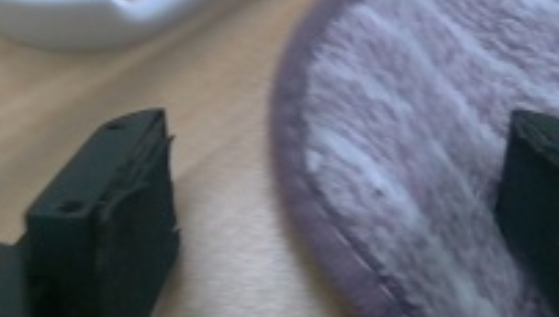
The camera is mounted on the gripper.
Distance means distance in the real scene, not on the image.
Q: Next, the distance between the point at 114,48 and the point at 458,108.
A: 7.2 cm.
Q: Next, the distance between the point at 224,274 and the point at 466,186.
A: 4.4 cm.
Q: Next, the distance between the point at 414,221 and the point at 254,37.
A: 6.0 cm.
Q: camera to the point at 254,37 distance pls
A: 12.9 cm.
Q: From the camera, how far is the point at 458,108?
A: 9.9 cm.
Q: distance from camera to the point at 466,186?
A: 9.2 cm.
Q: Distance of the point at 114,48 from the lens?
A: 12.7 cm.
